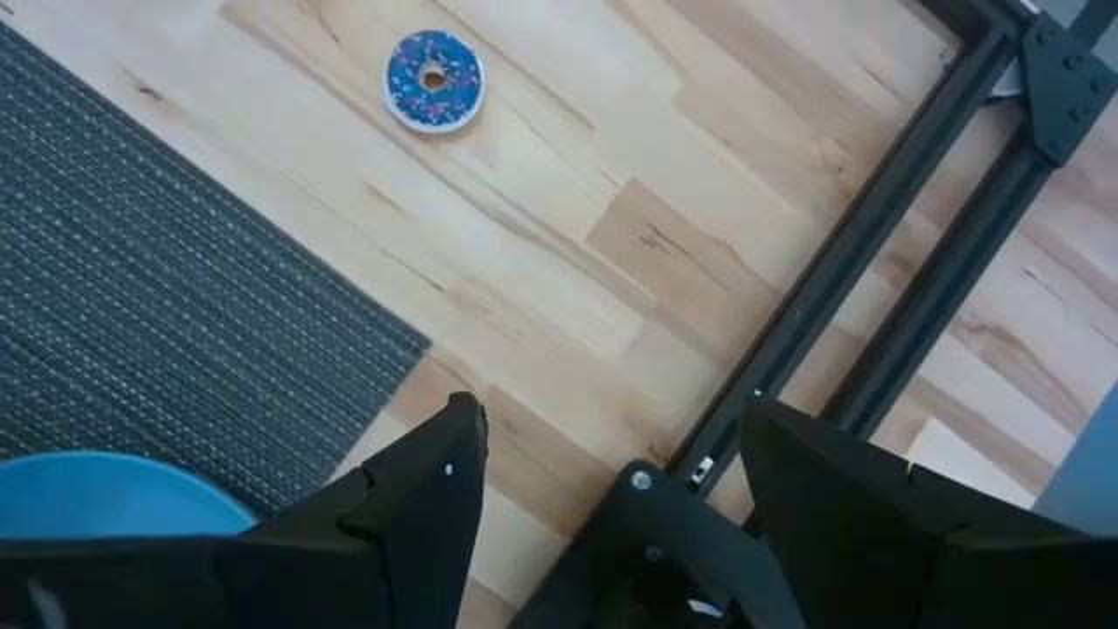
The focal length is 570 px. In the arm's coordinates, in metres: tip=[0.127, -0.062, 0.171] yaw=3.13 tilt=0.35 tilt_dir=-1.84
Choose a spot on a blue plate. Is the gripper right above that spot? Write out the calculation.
Blue plate: at (75, 495)
Going straight down, the gripper lands at: (550, 346)
Offset right in the image ≈ -0.221 m
Offset up in the image ≈ -0.068 m
Image right, in the arm's axes = (cos(yaw), sin(yaw)) = (cos(3.13), sin(3.13)) = (-1.000, 0.012)
Image up, in the arm's axes = (-sin(yaw), cos(yaw)) = (-0.012, -1.000)
Move = offset right × image right + offset up × image up = -0.221 × (-1.000, 0.012) + (-0.068) × (-0.012, -1.000) = (0.222, 0.065) m
New position = tip + move = (0.127, -0.062) + (0.222, 0.065) = (0.349, 0.003) m
Length of the move = √(0.222² + 0.065²) = 0.231 m
Lined up (within 0.02 m)? 0.231 ≥ 0.02, so no
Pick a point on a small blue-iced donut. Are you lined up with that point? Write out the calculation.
Small blue-iced donut: at (437, 76)
Going straight down, the gripper lands at: (550, 346)
Offset right in the image ≈ -0.057 m
Offset up in the image ≈ 0.133 m
Image right, in the arm's axes = (cos(yaw), sin(yaw)) = (cos(3.13), sin(3.13)) = (-1.000, 0.012)
Image up, in the arm's axes = (-sin(yaw), cos(yaw)) = (-0.012, -1.000)
Move = offset right × image right + offset up × image up = -0.057 × (-1.000, 0.012) + 0.133 × (-0.012, -1.000) = (0.055, -0.134) m
New position = tip + move = (0.127, -0.062) + (0.055, -0.134) = (0.182, -0.196) m
Length of the move = √(0.055² + (-0.134)²) = 0.145 m
Lined up (within 0.02 m)? 0.145 ≥ 0.02, so no
